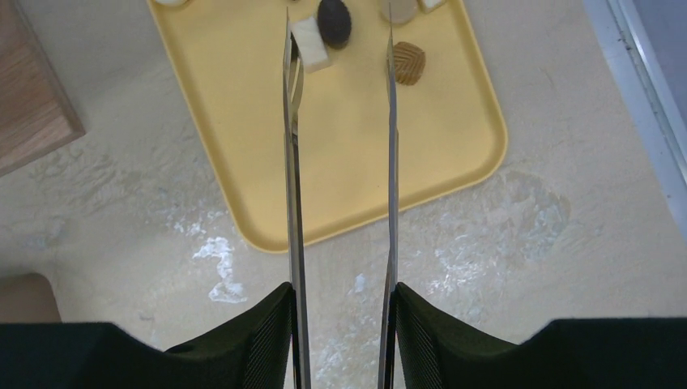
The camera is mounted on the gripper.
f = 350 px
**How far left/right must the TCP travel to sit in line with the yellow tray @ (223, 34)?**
3.7 inches left

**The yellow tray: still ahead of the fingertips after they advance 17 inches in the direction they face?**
no

